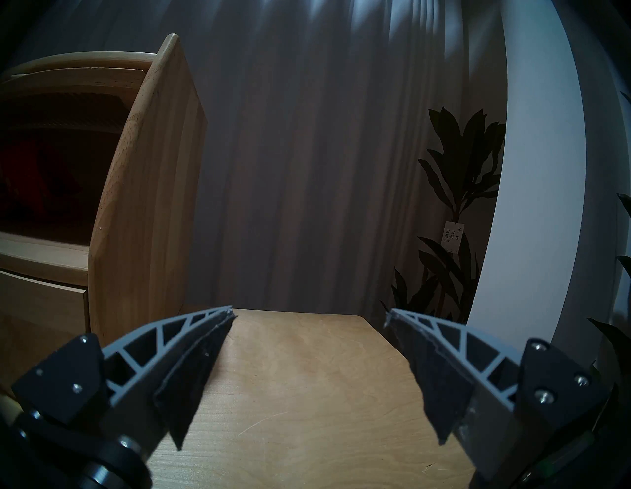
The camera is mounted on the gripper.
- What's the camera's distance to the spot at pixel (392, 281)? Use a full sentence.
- The spot at pixel (392, 281) has a depth from the camera of 126.3cm.
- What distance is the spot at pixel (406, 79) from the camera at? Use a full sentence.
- The spot at pixel (406, 79) lies at roughly 116.9cm from the camera.
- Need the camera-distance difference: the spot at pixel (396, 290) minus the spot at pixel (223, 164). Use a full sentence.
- The additional distance from the camera to the spot at pixel (396, 290), beyond the spot at pixel (223, 164), is 15.7cm.
